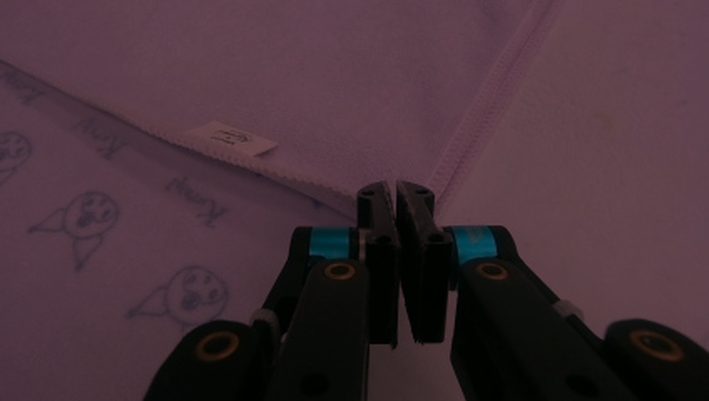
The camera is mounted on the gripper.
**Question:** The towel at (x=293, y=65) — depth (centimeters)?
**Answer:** 16.5

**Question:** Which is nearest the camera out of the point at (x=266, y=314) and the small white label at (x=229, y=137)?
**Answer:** point at (x=266, y=314)

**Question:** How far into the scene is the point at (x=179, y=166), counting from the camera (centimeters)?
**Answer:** 14.0

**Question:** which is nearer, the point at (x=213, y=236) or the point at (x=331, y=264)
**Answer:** point at (x=331, y=264)

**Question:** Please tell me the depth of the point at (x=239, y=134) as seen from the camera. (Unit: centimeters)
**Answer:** 14.7

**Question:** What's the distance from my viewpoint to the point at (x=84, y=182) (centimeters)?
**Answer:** 13.7

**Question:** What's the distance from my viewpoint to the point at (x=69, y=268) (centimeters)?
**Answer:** 12.1

